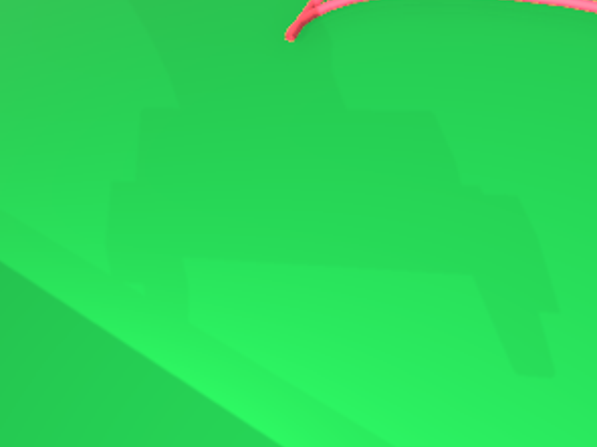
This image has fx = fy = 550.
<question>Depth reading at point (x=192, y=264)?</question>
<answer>In this image, the depth of point (x=192, y=264) is roughly 0.231 meters.</answer>
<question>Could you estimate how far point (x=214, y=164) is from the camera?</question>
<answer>Looking through the camera, point (x=214, y=164) is about 0.261 meters away.</answer>
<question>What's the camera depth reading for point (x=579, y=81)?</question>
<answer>From where the picture was taken, point (x=579, y=81) is about 0.246 meters away.</answer>
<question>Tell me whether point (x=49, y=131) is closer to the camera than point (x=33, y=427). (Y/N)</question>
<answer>N</answer>
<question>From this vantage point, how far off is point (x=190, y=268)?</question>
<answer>Relative to the camera, point (x=190, y=268) sits at a depth of 0.230 meters.</answer>
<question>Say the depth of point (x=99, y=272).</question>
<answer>Looking through the camera, point (x=99, y=272) is about 0.238 meters away.</answer>
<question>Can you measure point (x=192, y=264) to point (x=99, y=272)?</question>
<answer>Taking depth into account, point (x=192, y=264) and point (x=99, y=272) are 0.041 meters apart.</answer>
